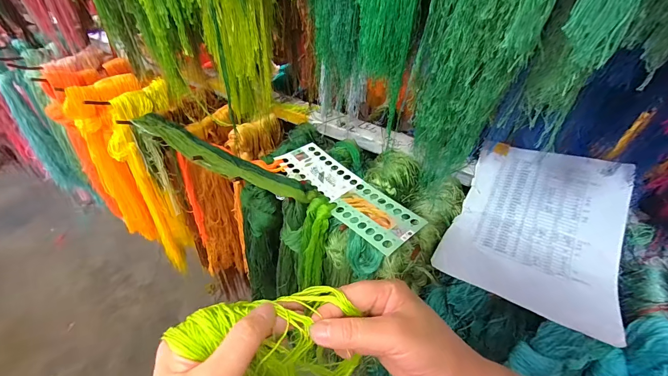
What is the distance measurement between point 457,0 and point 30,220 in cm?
201.9

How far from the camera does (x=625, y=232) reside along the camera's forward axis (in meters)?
0.466

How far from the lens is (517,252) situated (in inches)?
17.64

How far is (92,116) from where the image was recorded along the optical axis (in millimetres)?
750

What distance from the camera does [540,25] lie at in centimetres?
26.2

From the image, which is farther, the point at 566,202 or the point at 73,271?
the point at 73,271

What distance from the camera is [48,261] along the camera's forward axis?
1.505 meters

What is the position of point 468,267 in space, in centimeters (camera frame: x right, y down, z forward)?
(17.8, 10.5, 42.2)

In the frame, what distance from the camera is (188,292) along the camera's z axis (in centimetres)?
145.7

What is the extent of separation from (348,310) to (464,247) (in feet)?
0.865

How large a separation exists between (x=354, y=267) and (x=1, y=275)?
169.8cm

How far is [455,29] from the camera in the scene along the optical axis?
31.5cm

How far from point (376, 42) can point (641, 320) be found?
48.1 centimetres

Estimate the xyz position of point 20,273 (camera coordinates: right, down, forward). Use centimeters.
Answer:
(-138.3, 37.6, 140.6)

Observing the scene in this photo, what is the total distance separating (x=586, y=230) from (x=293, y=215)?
1.420ft

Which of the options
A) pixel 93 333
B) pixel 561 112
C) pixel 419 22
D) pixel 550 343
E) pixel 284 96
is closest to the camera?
pixel 419 22

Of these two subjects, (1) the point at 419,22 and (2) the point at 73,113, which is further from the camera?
(2) the point at 73,113

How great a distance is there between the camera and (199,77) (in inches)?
29.27

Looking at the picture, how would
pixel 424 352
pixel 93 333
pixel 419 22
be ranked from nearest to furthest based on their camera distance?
pixel 424 352, pixel 419 22, pixel 93 333

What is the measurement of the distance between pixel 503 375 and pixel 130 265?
1695mm

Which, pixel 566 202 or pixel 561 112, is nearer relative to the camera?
pixel 561 112

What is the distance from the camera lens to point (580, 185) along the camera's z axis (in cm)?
49.8

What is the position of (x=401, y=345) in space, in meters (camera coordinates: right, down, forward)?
(0.050, 0.115, 0.232)
